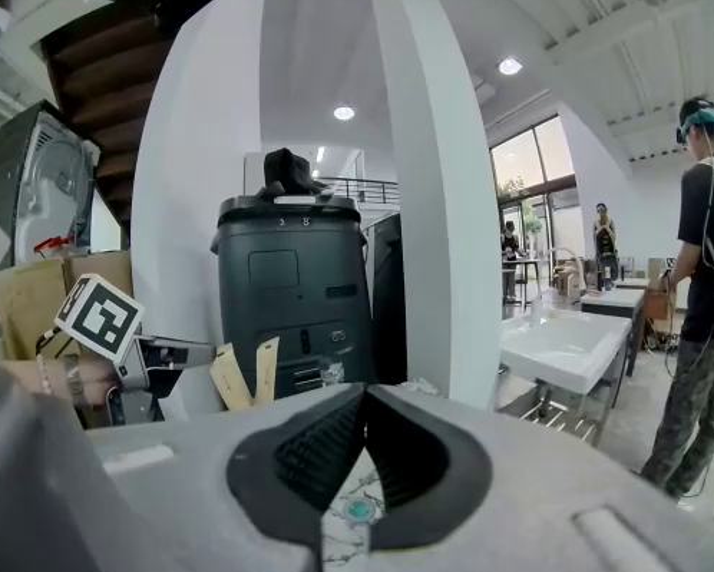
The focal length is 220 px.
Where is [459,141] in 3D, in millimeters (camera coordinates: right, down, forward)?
(283, -402, 495)

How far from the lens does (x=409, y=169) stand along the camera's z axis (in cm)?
62.4

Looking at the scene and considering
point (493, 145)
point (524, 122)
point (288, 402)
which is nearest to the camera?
point (288, 402)

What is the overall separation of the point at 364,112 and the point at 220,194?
18.947 ft

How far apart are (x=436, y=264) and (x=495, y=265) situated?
18.1 centimetres

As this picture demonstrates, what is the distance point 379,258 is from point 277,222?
601mm

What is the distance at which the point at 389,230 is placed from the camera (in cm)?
104.2

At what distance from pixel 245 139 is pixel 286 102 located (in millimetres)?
4230

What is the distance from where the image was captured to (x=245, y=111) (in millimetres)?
1536

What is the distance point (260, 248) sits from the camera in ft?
2.16

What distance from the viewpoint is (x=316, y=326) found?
2.385 ft

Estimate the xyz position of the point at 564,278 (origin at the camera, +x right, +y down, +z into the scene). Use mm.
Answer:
(4233, -106, 3394)

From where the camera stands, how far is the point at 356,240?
0.80 metres

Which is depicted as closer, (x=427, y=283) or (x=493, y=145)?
(x=427, y=283)

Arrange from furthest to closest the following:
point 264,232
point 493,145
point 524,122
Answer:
point 493,145 → point 524,122 → point 264,232

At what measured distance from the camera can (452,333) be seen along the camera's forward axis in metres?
0.52

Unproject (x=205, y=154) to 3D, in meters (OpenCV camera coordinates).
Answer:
(-0.714, -0.609, 0.800)

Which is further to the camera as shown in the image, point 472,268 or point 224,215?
point 224,215

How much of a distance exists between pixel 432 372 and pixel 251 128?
9.053ft

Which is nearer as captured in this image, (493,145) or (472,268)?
(472,268)

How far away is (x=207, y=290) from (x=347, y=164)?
666.8 centimetres

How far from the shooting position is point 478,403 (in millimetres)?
571

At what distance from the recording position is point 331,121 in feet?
16.79
